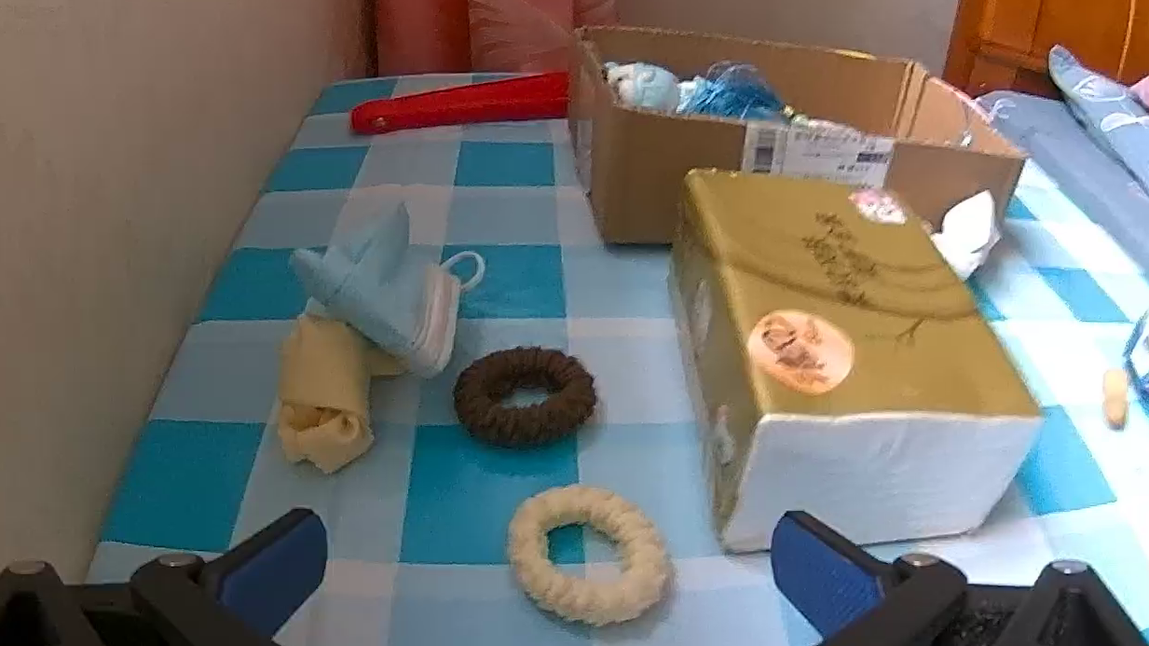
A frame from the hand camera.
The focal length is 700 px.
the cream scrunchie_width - 1.7in.
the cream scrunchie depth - 7.0in.
